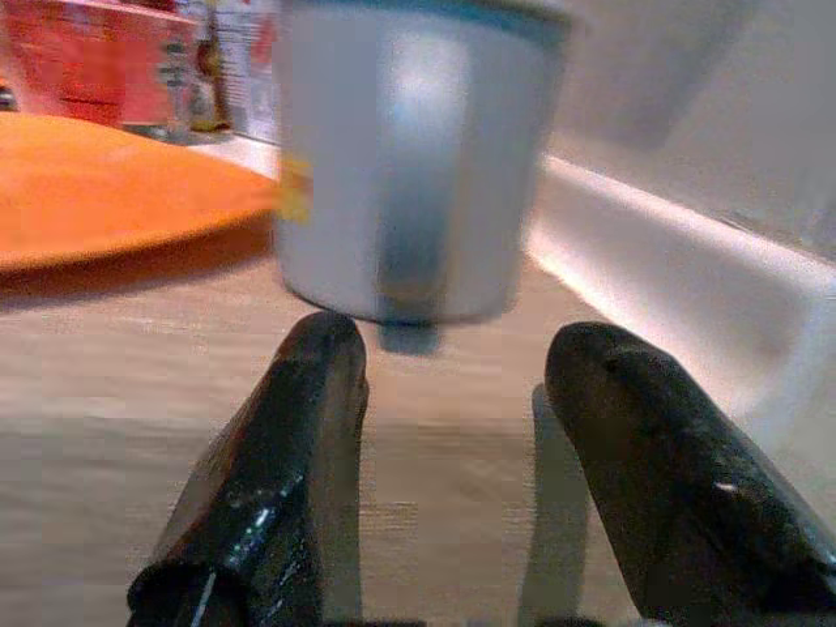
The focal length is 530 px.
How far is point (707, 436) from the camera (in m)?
0.063
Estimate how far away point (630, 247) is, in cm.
17.2
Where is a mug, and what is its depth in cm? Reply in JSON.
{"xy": [416, 101], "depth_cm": 11.1}
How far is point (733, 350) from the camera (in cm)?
12.7
